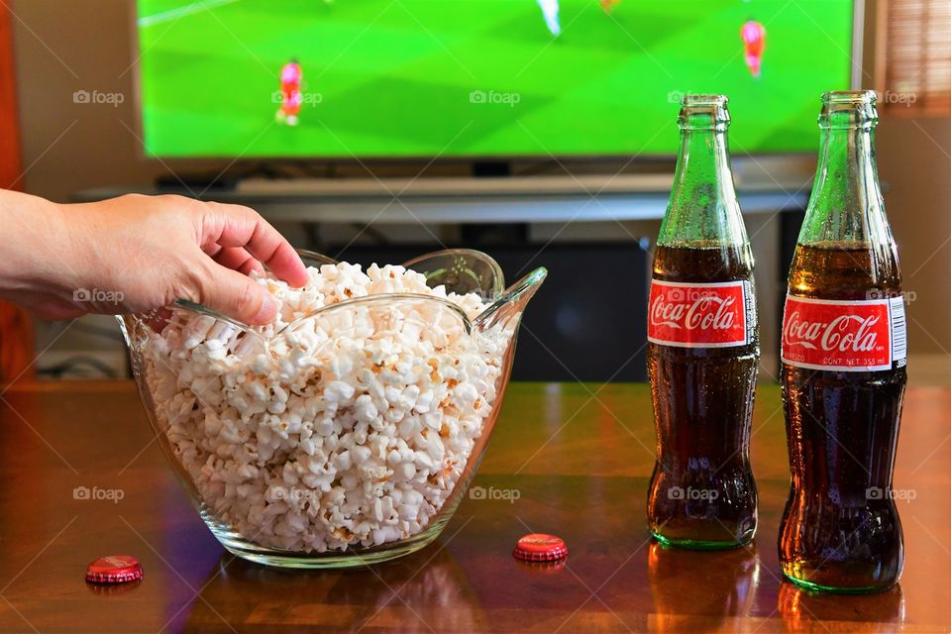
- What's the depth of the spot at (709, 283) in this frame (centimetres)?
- 86.7 centimeters
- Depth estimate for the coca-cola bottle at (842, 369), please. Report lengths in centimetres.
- 80.3 centimeters
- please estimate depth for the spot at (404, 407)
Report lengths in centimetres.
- 82.0 centimeters
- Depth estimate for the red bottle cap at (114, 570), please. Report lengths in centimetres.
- 82.4 centimeters
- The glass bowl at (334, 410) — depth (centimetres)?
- 80.7 centimeters
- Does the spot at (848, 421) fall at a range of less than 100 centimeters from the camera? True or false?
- true
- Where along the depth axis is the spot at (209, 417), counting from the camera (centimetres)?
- 82.4 centimeters
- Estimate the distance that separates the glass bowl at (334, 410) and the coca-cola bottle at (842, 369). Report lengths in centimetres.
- 25.8 centimeters
